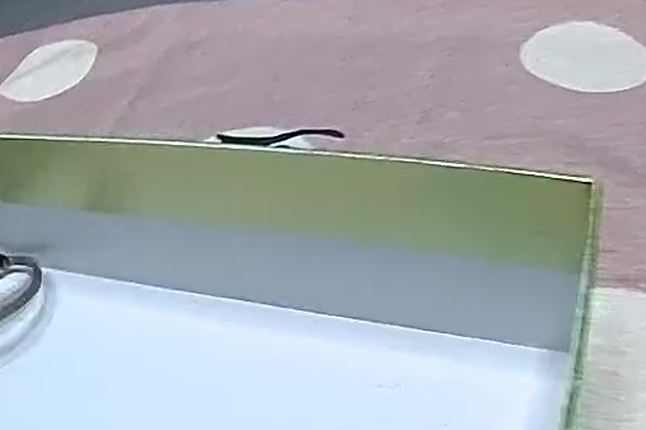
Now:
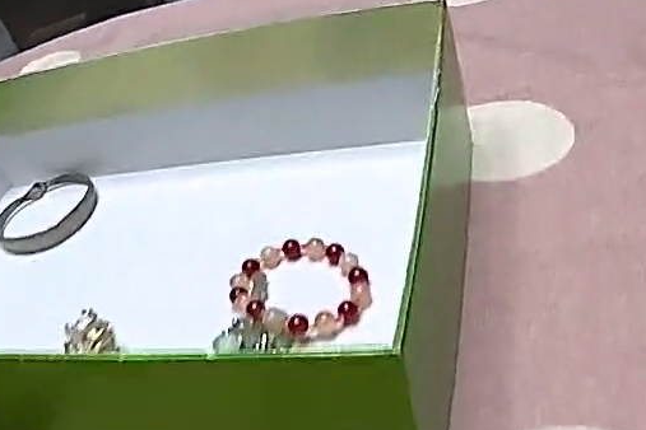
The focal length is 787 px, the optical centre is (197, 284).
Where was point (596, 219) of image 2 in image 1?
out of view
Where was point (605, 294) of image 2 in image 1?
out of view
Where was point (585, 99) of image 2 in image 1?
out of view
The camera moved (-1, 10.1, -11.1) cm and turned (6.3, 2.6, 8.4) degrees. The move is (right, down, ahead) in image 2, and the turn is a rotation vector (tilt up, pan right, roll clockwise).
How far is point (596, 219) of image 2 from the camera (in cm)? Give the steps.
Same point in image 1: out of view, so can't triangulate
Depth by eye ≈ 28.7 cm
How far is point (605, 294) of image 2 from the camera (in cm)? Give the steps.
Same point in image 1: out of view, so can't triangulate
Depth by eye ≈ 25.8 cm
